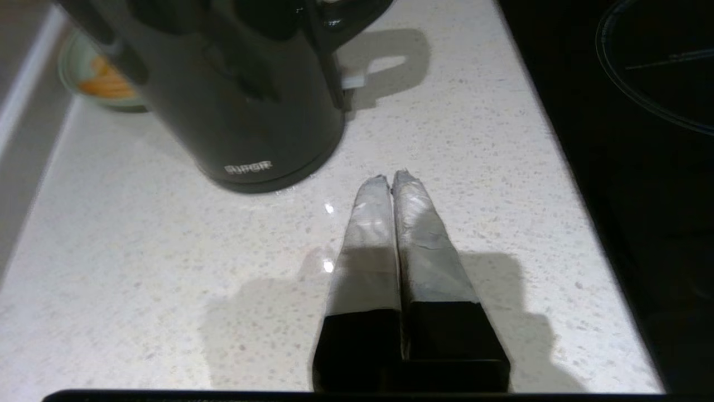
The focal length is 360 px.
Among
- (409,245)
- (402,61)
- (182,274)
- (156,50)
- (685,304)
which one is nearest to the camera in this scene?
(409,245)

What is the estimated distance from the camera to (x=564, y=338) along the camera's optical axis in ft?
0.71

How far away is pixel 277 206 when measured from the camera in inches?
11.24

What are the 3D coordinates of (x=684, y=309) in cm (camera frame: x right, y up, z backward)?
(19.4, -6.1, -21.4)

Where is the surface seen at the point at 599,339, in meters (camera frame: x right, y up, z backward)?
(0.145, -0.079, -0.215)

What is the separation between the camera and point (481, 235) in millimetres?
254

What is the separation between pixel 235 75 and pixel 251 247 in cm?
12.6

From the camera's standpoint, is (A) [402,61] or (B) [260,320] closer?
(B) [260,320]

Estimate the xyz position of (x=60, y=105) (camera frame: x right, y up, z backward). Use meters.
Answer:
(-0.302, 0.103, -0.366)

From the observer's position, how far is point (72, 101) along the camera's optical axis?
0.37 metres

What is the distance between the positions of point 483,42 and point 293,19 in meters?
0.22

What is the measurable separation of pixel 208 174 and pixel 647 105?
0.35m

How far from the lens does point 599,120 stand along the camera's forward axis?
282 mm

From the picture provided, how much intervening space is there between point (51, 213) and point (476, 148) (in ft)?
1.19

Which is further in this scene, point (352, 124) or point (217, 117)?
point (352, 124)

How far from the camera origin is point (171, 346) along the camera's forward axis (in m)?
0.24

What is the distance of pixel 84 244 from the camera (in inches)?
11.44

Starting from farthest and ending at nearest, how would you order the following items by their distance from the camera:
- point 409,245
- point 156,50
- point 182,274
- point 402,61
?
point 402,61
point 182,274
point 156,50
point 409,245

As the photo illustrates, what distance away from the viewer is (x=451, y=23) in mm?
359

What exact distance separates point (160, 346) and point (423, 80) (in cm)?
29.8

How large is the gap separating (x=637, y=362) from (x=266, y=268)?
0.24 metres

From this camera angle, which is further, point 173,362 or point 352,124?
point 352,124

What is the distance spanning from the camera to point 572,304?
0.741ft
